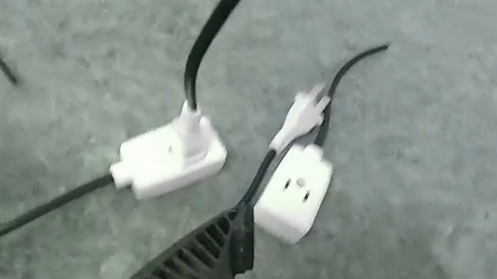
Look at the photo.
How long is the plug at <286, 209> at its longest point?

About 5.9 cm

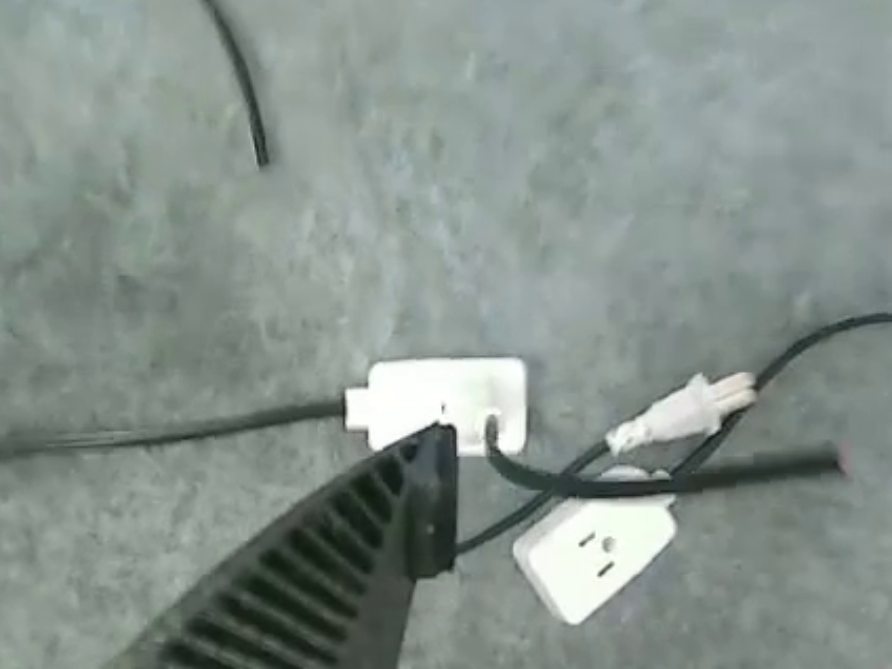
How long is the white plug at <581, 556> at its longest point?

About 4.7 cm

